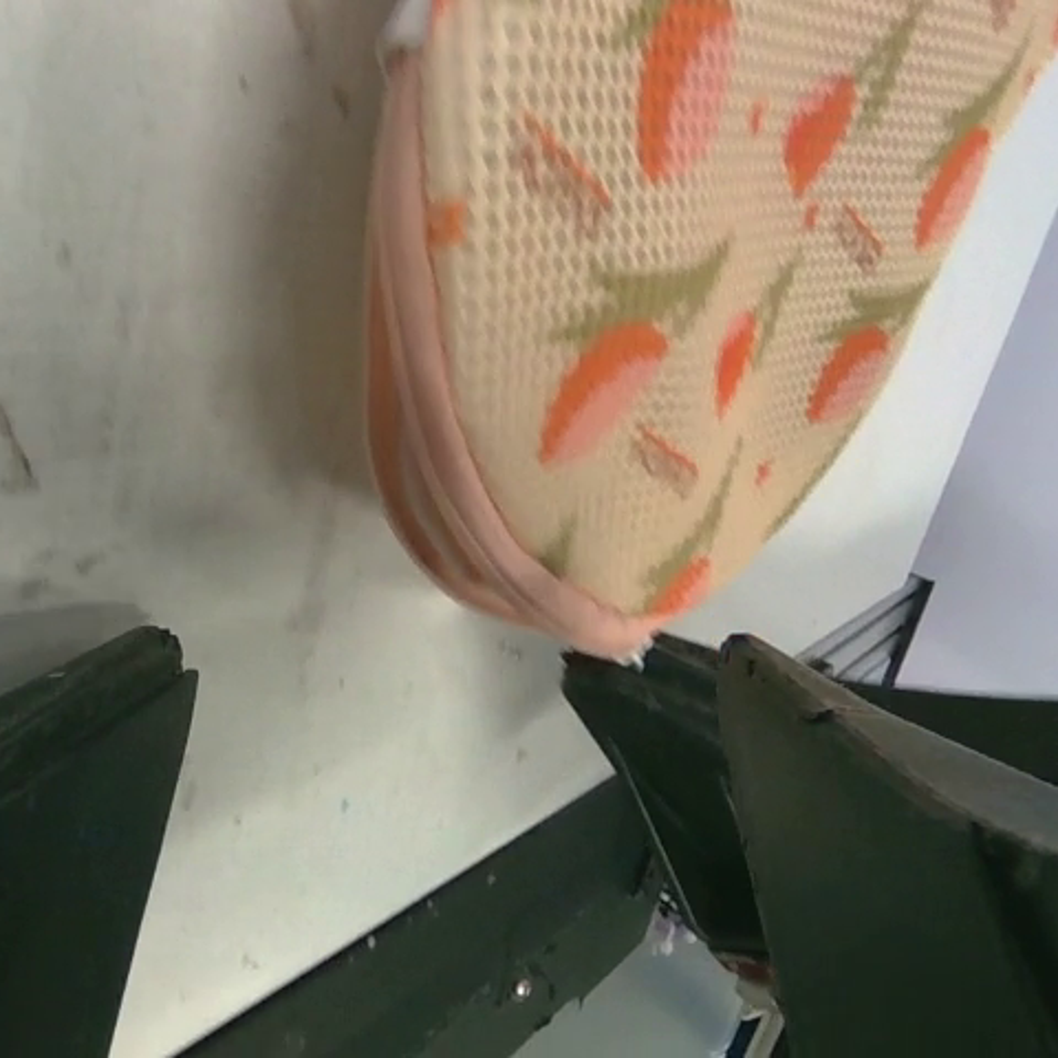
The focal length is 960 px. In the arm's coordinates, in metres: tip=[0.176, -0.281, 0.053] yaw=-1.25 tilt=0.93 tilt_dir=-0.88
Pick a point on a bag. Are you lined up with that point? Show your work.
Bag: pixel (675, 170)
Going straight down, the gripper lands at: (265, 549)
Offset right in the image ≈ 0.048 m
Offset up in the image ≈ 0.064 m
Image right, in the arm's axes = (cos(yaw), sin(yaw)) = (cos(-1.25), sin(-1.25)) = (0.315, -0.949)
Image up, in the arm's axes = (-sin(yaw), cos(yaw)) = (0.949, 0.315)
Move = offset right * image right + offset up * image up = 0.048 * (0.315, -0.949) + 0.064 * (0.949, 0.315) = (0.076, -0.025) m
New position = tip + move = (0.176, -0.281) + (0.076, -0.025) = (0.252, -0.306) m
Distance to move = sqrt(0.076^2 + (-0.025)^2) = 0.080 m
Lined up (within 0.02 m)? 0.080 >= 0.02, so no
